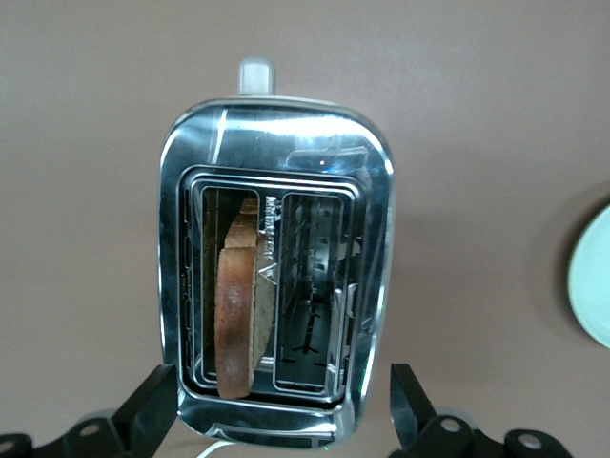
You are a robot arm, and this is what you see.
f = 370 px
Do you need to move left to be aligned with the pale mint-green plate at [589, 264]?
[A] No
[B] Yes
A

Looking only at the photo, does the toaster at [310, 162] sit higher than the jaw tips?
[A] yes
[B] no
A

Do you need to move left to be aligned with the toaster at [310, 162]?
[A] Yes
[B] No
B

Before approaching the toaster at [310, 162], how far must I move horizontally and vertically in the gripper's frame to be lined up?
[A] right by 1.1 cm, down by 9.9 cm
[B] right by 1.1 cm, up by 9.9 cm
B

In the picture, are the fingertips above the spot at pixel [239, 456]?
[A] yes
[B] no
A

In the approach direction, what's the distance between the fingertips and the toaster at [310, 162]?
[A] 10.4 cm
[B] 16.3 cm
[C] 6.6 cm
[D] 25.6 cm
C

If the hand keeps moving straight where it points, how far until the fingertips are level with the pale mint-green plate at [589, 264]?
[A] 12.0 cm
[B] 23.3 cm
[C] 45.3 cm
B

